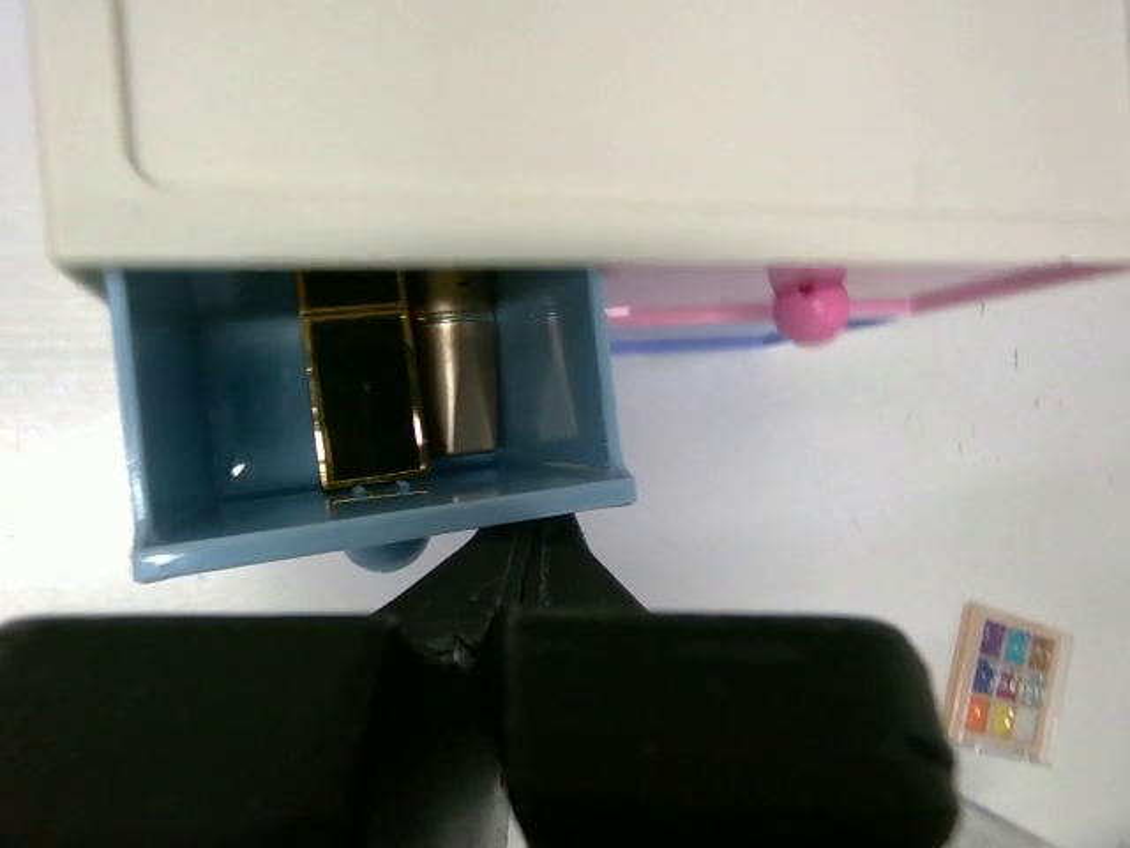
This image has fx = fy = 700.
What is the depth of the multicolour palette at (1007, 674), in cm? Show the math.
Physical span ~ 7.2 cm
Edges: (992, 754), (1019, 617)
Apparent span = sqrt((1019 - 992)**2 + (754 - 617)**2) = 140 px
Distance = focal length * physical span / apparent span = 700 * 7.2 / 140 = 36.0 cm
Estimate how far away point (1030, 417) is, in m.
0.38
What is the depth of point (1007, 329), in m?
0.37
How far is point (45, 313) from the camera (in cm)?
21.8
